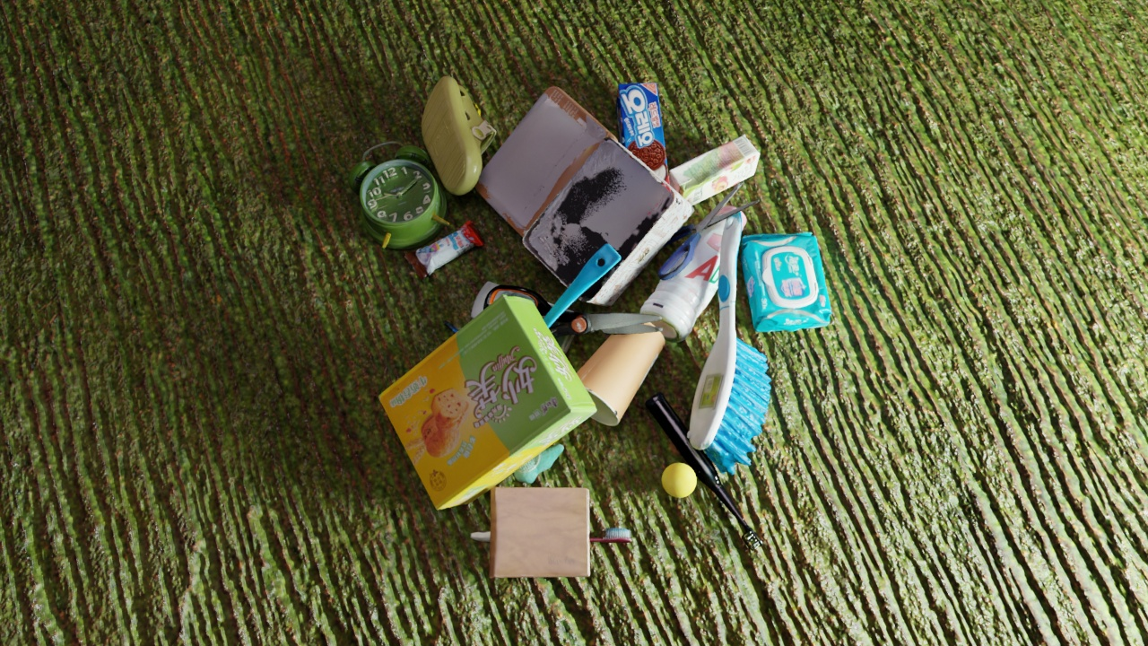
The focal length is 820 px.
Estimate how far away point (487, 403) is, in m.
0.902
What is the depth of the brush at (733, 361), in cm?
99.5
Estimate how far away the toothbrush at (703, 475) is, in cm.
97.3
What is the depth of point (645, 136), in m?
1.092
